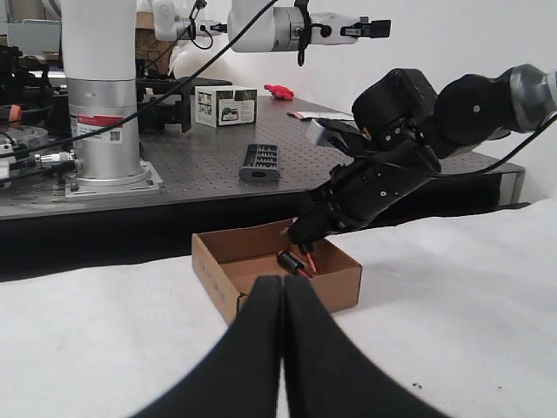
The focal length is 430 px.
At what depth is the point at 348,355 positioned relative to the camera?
0.255ft

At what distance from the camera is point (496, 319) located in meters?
0.470

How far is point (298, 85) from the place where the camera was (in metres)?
1.682

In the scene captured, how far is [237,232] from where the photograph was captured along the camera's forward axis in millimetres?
532

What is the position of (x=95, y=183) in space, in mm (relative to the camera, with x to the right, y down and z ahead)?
(-248, -10, 585)

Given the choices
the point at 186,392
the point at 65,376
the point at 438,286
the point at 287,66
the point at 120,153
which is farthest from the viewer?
the point at 287,66

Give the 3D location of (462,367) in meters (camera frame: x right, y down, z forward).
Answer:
(0.167, 0.161, 0.394)

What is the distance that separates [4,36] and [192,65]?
1301 mm

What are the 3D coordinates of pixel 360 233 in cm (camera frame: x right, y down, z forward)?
(12.5, 6.6, 65.8)

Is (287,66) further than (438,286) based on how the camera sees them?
Yes

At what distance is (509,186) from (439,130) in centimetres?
56.8

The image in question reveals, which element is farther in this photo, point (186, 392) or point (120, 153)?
point (120, 153)

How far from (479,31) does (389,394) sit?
103.2cm

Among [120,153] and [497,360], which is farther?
[120,153]

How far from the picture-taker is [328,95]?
1.499m

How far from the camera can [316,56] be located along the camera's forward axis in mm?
1533

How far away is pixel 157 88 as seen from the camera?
3.042 feet

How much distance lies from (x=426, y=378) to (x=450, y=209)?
502 millimetres

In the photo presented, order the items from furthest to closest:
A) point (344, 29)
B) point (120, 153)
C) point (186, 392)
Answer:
point (344, 29), point (120, 153), point (186, 392)

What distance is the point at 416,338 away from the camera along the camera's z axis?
16.95 inches

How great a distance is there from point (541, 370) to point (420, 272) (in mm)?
180

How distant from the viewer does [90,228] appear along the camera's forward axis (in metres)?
0.542

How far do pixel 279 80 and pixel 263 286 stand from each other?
180.1 cm
